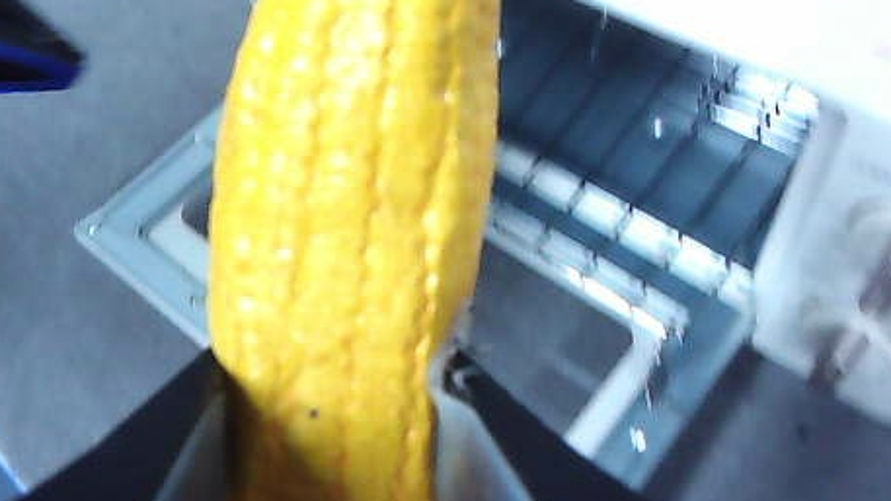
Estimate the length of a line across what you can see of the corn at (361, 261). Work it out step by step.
Physical size ≈ 3.6 cm
Edge pixels: (211, 243), (476, 275)
Size in the image = √((476 - 211)² + (275 - 243)²) = 267 px
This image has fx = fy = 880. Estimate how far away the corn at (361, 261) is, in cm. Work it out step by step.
Distance from the camera = focal length × physical size / size in the image = 880 × 3.6 / 267 = 11.9 cm
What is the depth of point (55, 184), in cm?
55.6
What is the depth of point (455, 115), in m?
0.110
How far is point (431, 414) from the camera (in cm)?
11.8
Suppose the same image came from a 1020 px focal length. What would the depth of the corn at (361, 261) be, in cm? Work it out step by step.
Distance from the camera = focal length × physical size / size in the image = 1020 × 3.6 / 267 = 13.8 cm
